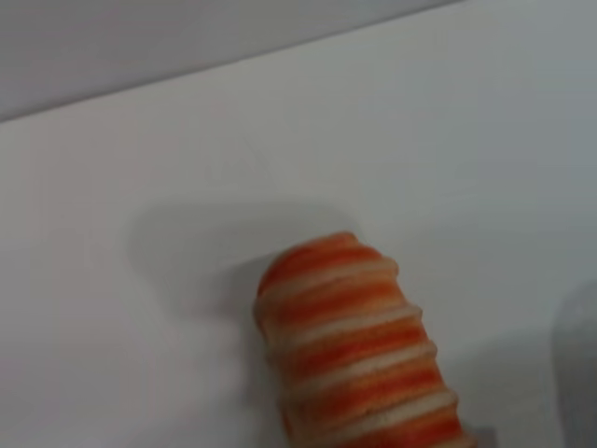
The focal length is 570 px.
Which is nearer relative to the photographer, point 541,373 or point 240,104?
point 541,373

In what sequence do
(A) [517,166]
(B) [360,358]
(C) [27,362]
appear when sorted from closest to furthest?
(B) [360,358] < (C) [27,362] < (A) [517,166]

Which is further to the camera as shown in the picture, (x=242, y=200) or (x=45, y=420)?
(x=242, y=200)

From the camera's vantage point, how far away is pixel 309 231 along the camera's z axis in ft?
0.873

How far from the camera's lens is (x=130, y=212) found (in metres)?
0.266

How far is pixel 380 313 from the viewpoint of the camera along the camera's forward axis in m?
0.206

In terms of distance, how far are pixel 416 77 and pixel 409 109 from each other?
0.021 meters

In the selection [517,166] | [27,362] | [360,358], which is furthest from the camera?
[517,166]

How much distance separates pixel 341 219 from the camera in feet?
0.884

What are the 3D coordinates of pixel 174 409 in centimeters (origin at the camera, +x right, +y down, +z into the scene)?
(-4.7, 7.4, 23.1)

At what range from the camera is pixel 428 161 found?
0.285 m

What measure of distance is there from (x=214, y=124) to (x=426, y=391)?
166 millimetres

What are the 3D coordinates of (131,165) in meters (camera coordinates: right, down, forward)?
(-0.078, -0.029, 0.276)

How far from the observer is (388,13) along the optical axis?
31.3cm

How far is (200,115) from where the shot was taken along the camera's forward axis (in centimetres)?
28.9

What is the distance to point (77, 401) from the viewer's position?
231mm

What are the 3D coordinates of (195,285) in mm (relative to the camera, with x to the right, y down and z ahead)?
(-43, 26, 253)

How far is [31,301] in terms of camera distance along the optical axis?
24.7 cm

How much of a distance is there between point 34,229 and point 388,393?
6.81 inches

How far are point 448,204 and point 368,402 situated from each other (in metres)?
0.121

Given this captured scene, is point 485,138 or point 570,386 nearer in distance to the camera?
point 570,386

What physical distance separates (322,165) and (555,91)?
0.442ft

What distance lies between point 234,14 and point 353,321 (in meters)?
0.157
